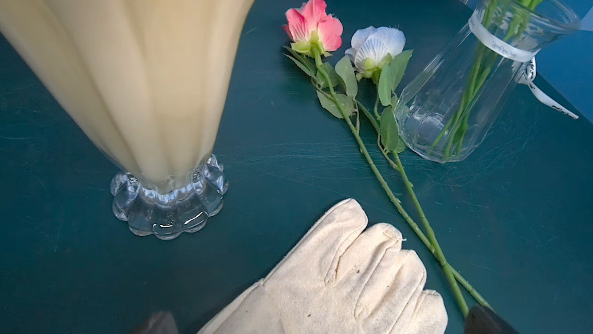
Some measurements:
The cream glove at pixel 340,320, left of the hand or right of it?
right
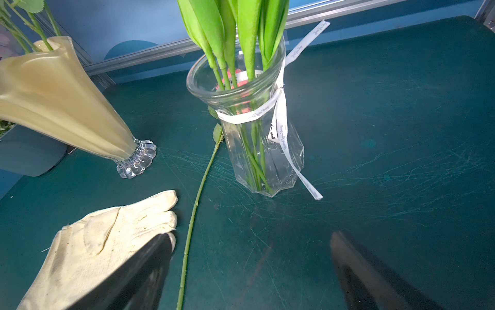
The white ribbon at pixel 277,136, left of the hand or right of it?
right
